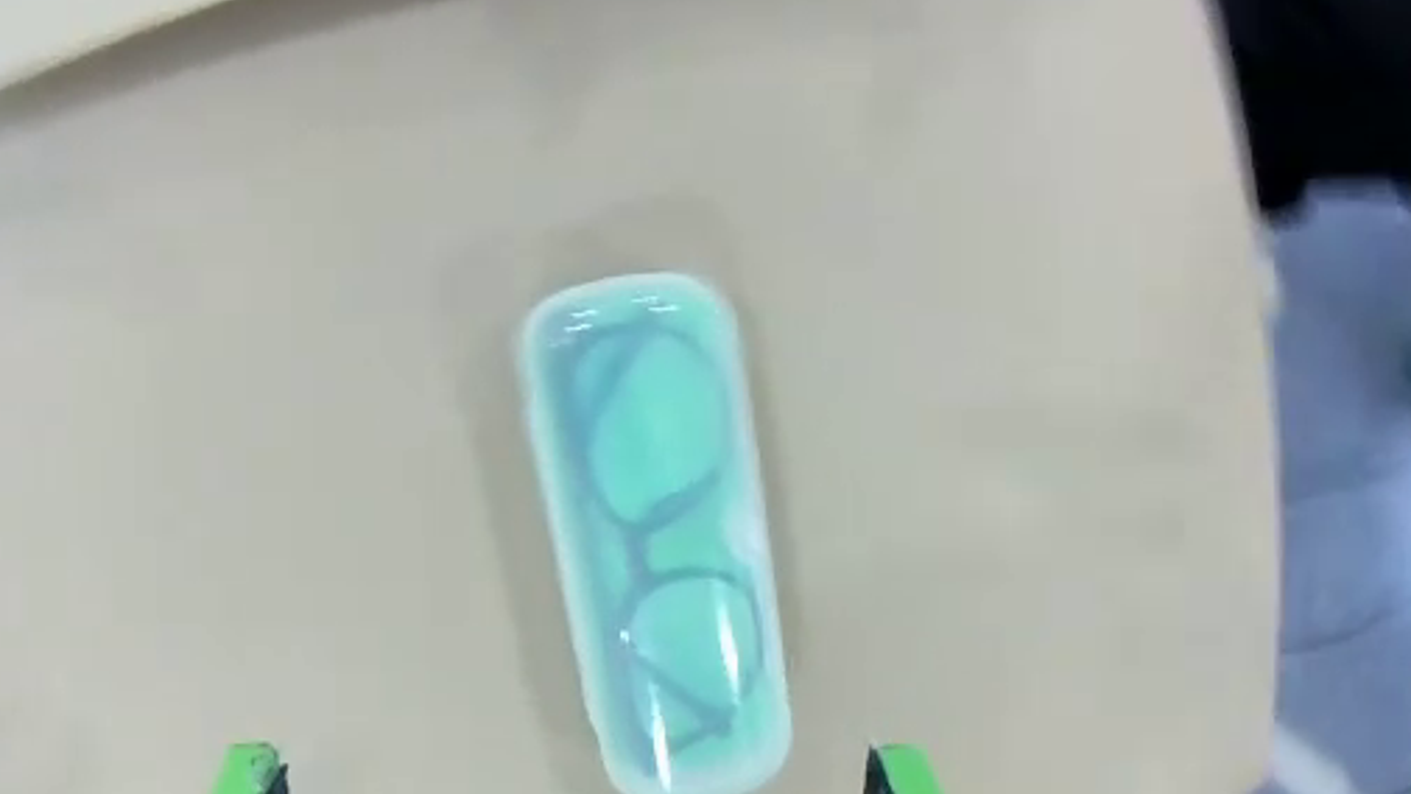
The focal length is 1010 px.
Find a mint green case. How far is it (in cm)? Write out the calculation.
Location: (632, 373)
Edge pixels: (557, 557), (764, 525)
Apparent size = √((764 - 557)² + (557 - 525)²) = 209 px
Actual size ≈ 6.1 cm
Distance = focal length × actual size / apparent size = 1010 × 6.1 / 209 = 29.5 cm
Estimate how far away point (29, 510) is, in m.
0.282
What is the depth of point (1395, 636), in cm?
150.0
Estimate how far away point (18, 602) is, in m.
0.289
